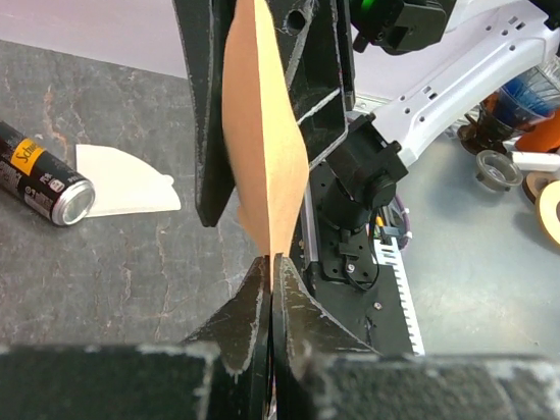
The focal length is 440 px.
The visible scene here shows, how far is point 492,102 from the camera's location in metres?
0.747

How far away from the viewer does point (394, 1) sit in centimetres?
27.2

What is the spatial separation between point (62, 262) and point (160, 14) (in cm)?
41.9

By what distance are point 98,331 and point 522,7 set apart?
52.3 centimetres

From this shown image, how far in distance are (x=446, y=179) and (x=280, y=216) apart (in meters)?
0.648

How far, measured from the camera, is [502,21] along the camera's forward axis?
44.5 cm

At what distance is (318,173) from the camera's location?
0.613 meters

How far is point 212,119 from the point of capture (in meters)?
0.176

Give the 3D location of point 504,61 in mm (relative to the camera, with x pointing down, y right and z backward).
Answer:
(-149, 225, -439)

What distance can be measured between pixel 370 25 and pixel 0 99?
1.657 ft

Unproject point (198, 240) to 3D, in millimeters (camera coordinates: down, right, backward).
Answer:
(35, -95, -516)

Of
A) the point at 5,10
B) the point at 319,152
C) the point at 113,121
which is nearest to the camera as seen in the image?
the point at 319,152

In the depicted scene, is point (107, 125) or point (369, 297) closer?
point (369, 297)

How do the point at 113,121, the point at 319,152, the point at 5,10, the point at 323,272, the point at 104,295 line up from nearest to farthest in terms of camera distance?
the point at 319,152
the point at 104,295
the point at 323,272
the point at 113,121
the point at 5,10

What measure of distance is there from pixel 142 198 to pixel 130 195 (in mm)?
15

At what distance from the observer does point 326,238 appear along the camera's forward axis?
553 millimetres

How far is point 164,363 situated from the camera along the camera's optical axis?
3.3 centimetres

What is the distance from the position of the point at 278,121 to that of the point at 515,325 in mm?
562

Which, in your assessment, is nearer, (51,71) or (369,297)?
(369,297)

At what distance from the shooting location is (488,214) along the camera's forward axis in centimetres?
69.5

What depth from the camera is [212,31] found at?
0.574 ft

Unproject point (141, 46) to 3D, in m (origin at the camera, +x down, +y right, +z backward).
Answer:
(-0.265, -0.224, -0.709)

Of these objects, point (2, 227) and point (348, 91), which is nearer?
point (348, 91)
